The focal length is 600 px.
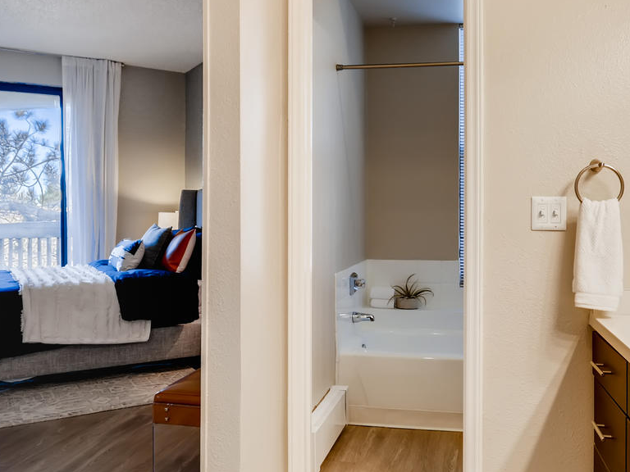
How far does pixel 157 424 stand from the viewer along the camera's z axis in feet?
9.23

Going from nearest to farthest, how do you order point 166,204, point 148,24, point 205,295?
point 205,295
point 148,24
point 166,204

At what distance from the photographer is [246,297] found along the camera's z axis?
195 centimetres

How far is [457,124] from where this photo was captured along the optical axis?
4.17 metres

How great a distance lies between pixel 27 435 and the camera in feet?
10.5

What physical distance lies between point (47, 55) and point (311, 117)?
4967mm

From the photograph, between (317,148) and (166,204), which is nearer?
(317,148)

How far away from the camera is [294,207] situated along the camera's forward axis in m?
2.30

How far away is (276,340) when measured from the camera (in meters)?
2.27

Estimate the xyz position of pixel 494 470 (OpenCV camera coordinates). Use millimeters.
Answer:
(654, 851, 2157)

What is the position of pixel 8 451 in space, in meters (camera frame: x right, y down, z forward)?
(-1.45, 1.02, 2.99)

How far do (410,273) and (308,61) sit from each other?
7.59 ft

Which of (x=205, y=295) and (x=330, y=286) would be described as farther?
(x=330, y=286)

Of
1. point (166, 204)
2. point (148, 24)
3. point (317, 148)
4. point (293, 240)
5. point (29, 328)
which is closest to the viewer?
point (293, 240)

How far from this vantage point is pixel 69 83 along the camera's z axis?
6280 mm

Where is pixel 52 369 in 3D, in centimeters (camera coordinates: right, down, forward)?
(-168, 86, 402)

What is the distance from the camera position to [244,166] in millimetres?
1915

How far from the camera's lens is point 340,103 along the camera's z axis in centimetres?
340

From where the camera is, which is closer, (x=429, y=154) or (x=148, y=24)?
(x=429, y=154)

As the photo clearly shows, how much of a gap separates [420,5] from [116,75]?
12.9ft

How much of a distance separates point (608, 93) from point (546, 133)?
25 centimetres

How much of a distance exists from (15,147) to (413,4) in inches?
172

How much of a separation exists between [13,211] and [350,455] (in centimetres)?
478
